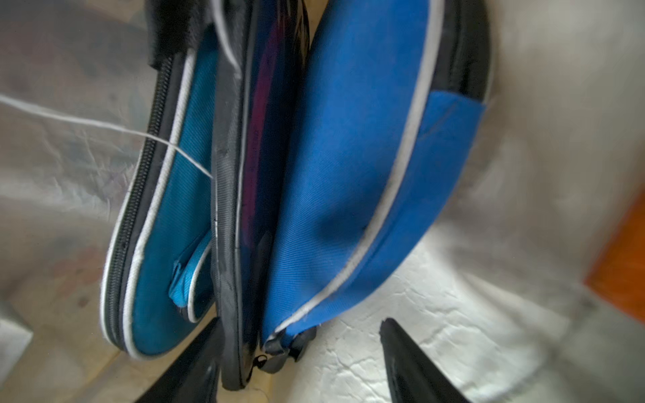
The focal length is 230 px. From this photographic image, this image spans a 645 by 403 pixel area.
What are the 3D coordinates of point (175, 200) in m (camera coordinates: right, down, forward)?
(-0.057, 0.000, 0.098)

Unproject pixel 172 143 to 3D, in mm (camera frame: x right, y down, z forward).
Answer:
(-54, -22, 90)

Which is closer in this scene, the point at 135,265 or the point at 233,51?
the point at 233,51

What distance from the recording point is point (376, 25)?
72mm

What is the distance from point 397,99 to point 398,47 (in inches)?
0.56

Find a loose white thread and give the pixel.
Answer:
[102, 124]

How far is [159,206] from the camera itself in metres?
0.094

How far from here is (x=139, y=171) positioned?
0.304 ft

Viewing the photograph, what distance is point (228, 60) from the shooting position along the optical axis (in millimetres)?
73

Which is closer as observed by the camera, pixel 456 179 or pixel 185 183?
pixel 456 179

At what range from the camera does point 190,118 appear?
0.293ft

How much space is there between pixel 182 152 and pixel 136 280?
2.15 inches

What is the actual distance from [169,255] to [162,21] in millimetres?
85

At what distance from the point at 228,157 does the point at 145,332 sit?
90 mm

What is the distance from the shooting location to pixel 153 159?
9.1cm

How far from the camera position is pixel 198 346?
77mm

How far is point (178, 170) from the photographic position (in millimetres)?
94
